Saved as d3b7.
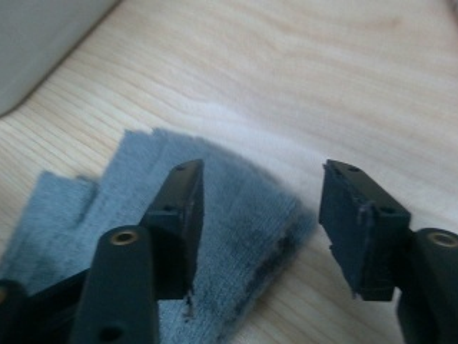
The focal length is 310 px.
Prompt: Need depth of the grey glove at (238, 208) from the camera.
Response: ~4.6 in.

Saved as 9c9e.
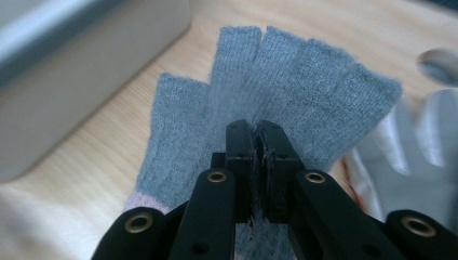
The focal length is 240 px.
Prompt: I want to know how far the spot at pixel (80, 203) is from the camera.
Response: ~7.2 in.

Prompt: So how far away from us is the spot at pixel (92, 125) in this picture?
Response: ~8.4 in.

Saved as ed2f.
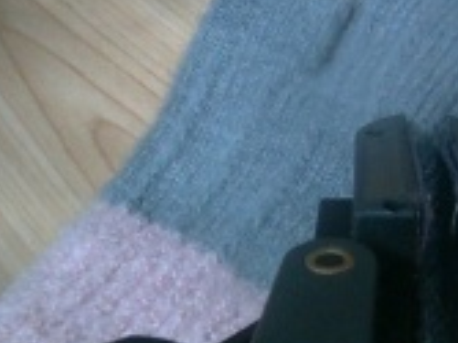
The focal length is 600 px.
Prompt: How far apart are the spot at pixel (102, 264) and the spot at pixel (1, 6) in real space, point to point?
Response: ~4.6 in.

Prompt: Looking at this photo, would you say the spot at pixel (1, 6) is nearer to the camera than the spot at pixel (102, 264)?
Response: No.

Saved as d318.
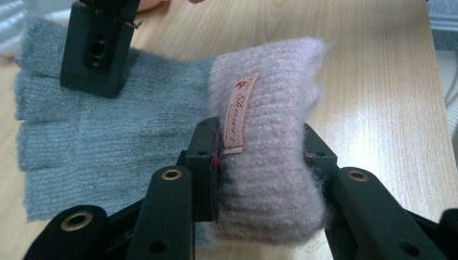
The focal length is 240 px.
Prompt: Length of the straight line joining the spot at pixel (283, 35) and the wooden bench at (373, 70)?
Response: ~3.1 in.

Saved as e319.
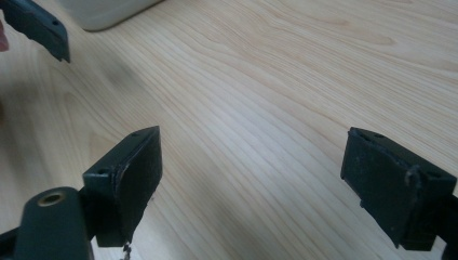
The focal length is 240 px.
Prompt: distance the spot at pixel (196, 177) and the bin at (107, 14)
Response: ~8.0 in.

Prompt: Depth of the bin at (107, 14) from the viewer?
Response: ~9.3 in.

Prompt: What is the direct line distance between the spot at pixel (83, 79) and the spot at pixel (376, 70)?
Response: ~9.4 in.

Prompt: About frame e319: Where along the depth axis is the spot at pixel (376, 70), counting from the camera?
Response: ~6.8 in.

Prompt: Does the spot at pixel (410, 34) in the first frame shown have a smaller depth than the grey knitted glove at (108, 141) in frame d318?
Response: No.

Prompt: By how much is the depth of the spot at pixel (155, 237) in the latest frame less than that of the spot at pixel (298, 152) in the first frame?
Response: 1.0 in.

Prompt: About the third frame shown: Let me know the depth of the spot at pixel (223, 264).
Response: ~4.1 in.

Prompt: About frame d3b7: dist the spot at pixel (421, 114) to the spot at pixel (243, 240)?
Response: ~4.2 in.

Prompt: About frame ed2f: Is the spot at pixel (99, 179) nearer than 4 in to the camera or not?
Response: No.

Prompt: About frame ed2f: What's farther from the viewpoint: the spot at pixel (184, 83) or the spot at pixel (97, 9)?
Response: The spot at pixel (97, 9).

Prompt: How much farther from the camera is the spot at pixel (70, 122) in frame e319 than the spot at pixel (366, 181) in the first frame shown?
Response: 3.7 in.

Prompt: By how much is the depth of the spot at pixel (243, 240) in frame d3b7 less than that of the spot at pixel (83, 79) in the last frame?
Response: 3.9 in.

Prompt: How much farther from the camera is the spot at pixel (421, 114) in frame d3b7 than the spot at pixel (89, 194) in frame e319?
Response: 3.4 in.

